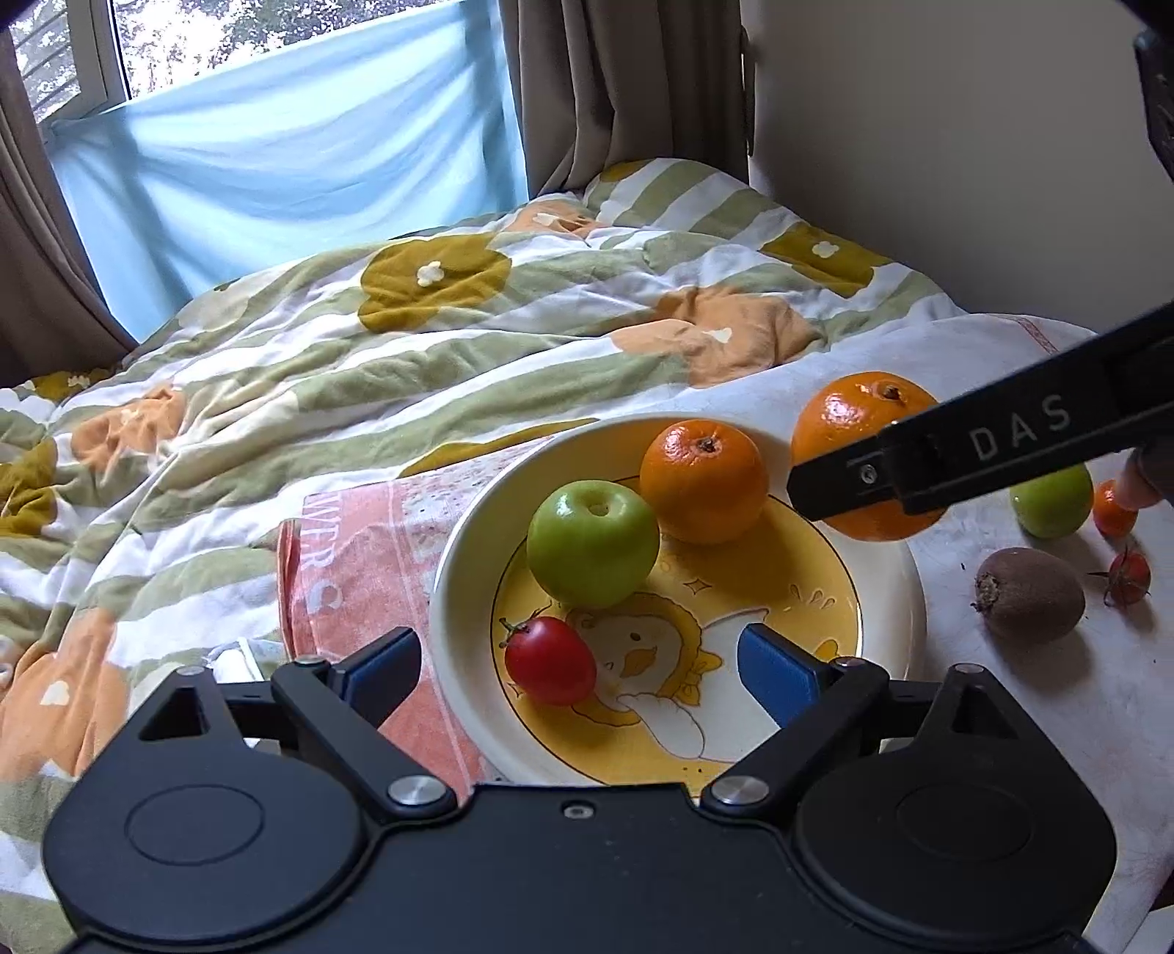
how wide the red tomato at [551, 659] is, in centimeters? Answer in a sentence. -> The physical width of the red tomato at [551, 659] comes out to 3.7 cm.
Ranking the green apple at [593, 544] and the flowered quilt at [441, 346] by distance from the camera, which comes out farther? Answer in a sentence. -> Between the green apple at [593, 544] and the flowered quilt at [441, 346], the object deeper in the scene is the flowered quilt.
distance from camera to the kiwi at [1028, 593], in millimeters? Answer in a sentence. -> The kiwi at [1028, 593] sits 183 mm from the camera.
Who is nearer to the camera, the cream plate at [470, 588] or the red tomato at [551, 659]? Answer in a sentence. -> When the cream plate at [470, 588] and the red tomato at [551, 659] are compared by distance to the camera, the closer is the red tomato.
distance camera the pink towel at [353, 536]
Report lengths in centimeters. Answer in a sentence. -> The distance from the camera to the pink towel at [353, 536] is 27.9 cm.
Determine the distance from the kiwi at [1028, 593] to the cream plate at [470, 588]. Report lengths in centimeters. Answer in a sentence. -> The distance from the kiwi at [1028, 593] to the cream plate at [470, 588] is 25.1 cm.
